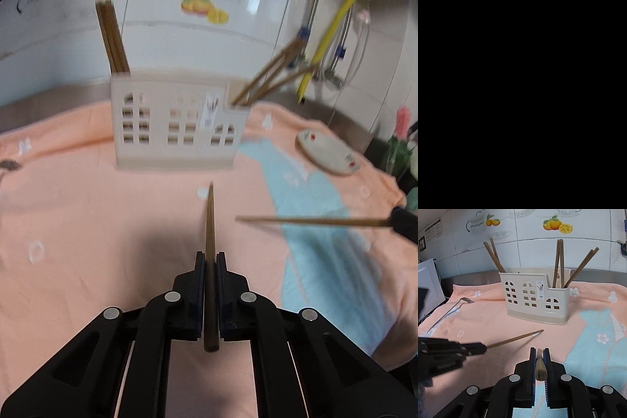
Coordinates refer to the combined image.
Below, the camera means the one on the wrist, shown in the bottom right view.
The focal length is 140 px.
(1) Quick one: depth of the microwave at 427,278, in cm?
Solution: 51.9
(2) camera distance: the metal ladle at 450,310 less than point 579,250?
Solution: nope
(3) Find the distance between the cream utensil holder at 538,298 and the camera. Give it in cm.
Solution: 34.9
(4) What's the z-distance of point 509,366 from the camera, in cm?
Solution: 27.0
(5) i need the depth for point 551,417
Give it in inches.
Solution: 6.5
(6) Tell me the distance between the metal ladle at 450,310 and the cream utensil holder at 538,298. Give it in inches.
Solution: 14.9
